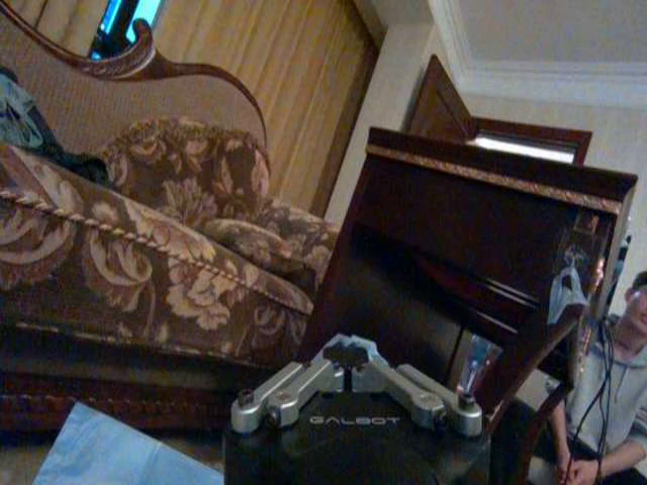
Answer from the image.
Pixel (x=349, y=91) sits 3.40 metres from the camera.
The range offset of pixel (x=625, y=92) beyond pixel (x=141, y=84) is 1.08 metres.
The image puts pixel (x=267, y=104) at a depth of 2.69 metres.
